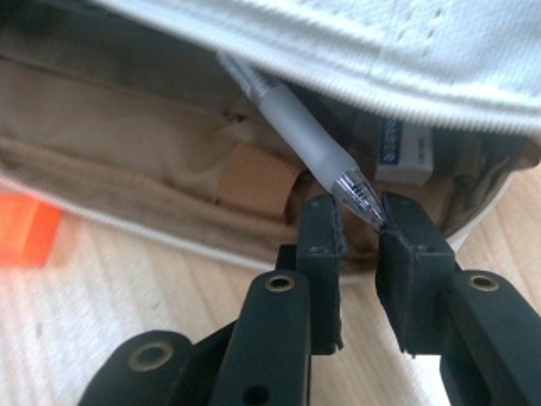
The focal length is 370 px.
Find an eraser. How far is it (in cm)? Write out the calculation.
Position in the image: (14, 222)
Opposite edges: (14, 195), (14, 264)
Apparent size = 264 - 195 = 69 px
True size ≈ 2.4 cm
Depth = focal length × true size / apparent size = 370 × 2.4 / 69 = 12.9 cm
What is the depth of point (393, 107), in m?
0.07
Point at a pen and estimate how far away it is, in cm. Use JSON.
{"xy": [332, 164], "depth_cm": 9.6}
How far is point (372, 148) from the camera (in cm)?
13.3
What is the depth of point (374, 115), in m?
0.14
